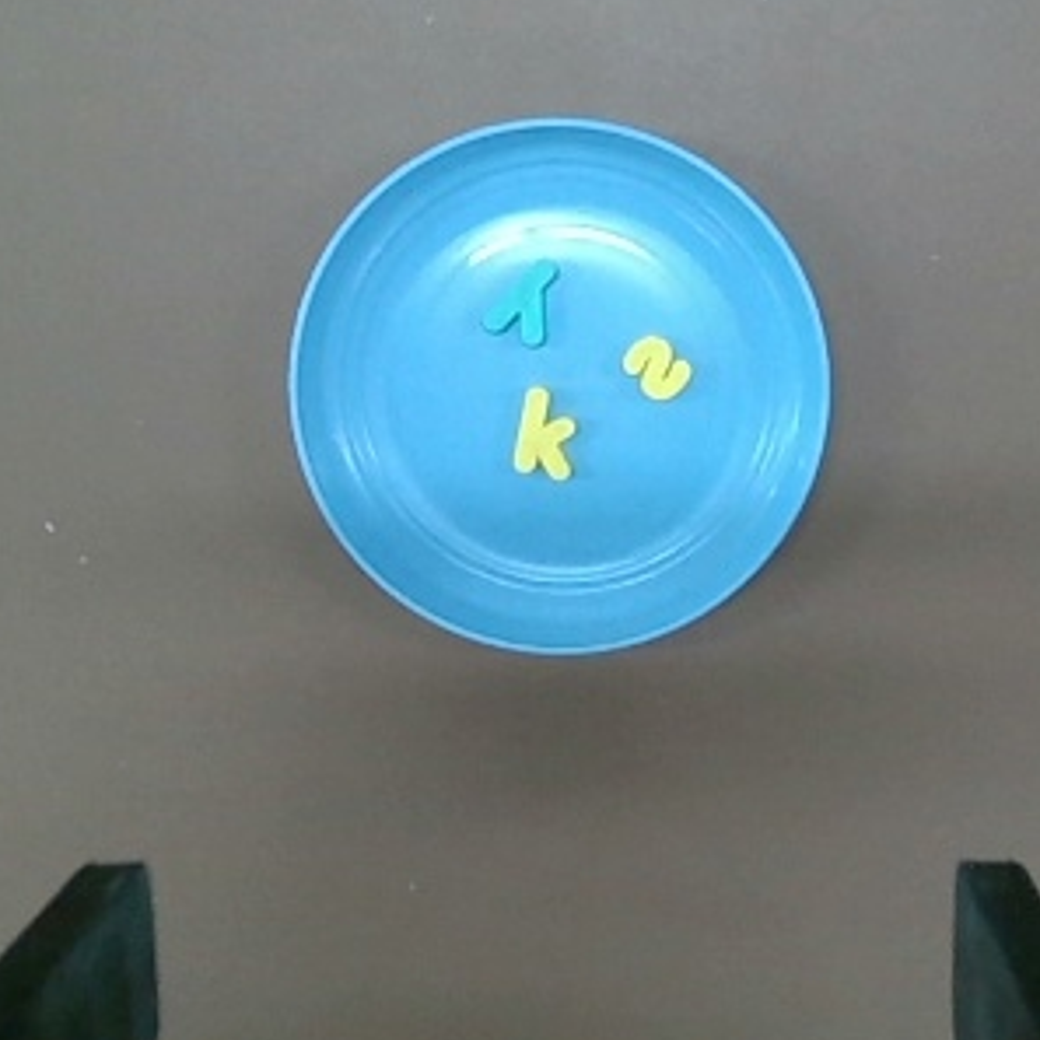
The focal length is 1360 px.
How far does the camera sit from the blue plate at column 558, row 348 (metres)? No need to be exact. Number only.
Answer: 0.51
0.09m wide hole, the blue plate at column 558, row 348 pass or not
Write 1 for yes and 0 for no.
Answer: 0
